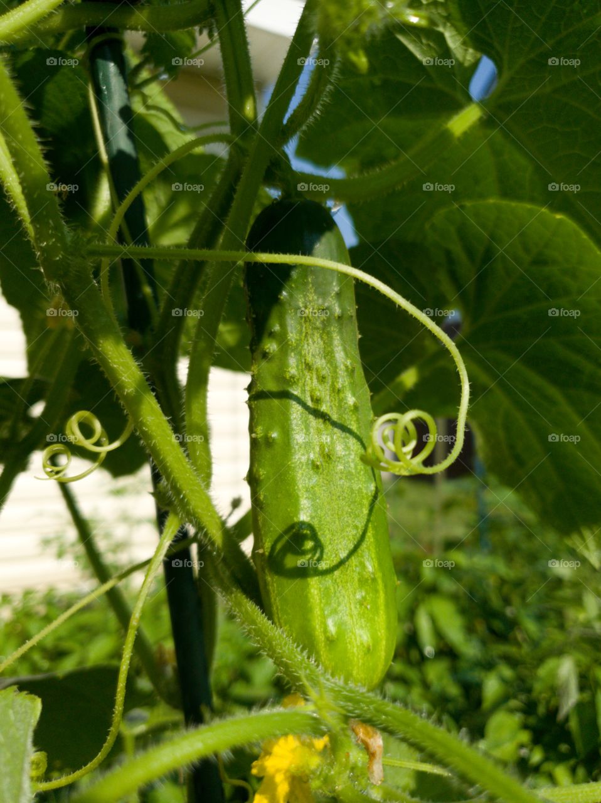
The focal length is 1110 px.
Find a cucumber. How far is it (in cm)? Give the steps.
Pixel: (313, 453)
Opposite edges: (285, 200), (345, 677)
Apparent size = sqrt((345 - 285)^2 + (677 - 200)^2) = 481 px
Actual size: about 12.8 cm
Depth = focal length * actual size / apparent size = 1110 * 12.8 / 481 = 29.5 cm
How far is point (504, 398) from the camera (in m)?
0.400
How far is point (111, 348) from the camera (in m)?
0.275
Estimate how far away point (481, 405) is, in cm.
41.2
